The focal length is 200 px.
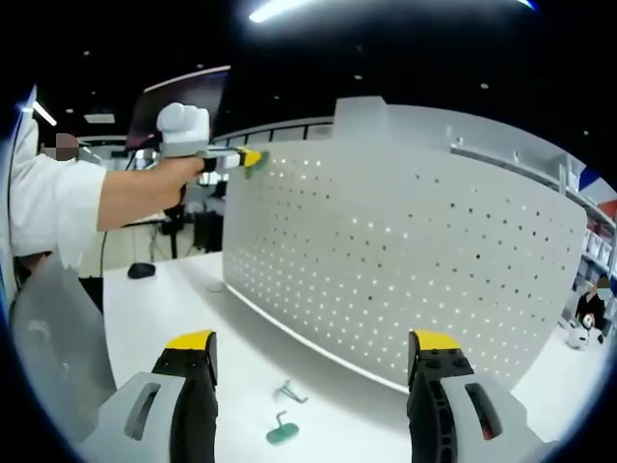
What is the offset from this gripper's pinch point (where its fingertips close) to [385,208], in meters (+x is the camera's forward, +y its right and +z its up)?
(0.132, 0.086, 0.095)

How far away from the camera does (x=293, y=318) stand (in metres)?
0.381

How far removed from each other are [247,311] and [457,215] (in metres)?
0.450

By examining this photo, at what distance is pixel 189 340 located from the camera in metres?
0.085

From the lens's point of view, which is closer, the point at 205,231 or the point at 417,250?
the point at 417,250

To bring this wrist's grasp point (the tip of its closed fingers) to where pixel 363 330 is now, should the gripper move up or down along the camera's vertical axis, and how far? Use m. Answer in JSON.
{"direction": "down", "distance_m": 0.091}

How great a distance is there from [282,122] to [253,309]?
446.3cm

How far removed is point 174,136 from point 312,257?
0.916 ft

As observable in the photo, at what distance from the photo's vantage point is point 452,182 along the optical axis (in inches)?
7.95

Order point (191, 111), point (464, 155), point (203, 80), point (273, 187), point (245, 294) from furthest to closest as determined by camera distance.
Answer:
point (464, 155), point (203, 80), point (245, 294), point (273, 187), point (191, 111)

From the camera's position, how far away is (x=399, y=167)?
240mm

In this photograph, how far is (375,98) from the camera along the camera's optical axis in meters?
2.354

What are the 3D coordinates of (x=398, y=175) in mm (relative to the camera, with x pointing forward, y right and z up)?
(242, 114, 83)

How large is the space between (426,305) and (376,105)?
3.017 metres

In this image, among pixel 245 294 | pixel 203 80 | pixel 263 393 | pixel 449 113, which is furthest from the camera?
pixel 449 113

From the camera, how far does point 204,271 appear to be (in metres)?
0.578

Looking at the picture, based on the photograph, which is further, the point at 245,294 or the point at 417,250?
the point at 245,294

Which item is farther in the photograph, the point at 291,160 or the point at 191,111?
the point at 291,160

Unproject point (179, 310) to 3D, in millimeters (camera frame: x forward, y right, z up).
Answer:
(372, -299, -162)

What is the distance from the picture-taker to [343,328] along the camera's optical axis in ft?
1.037

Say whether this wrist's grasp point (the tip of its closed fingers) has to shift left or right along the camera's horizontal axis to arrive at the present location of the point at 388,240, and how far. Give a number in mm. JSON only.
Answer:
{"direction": "right", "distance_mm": 91}

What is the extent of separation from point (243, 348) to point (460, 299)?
0.361 meters

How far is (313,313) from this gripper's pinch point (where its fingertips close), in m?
0.235

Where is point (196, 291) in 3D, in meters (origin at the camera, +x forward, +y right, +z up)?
(0.460, -0.302, -0.140)

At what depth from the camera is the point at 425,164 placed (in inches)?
8.63

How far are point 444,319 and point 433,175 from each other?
7.58 inches

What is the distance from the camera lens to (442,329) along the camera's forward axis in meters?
0.222
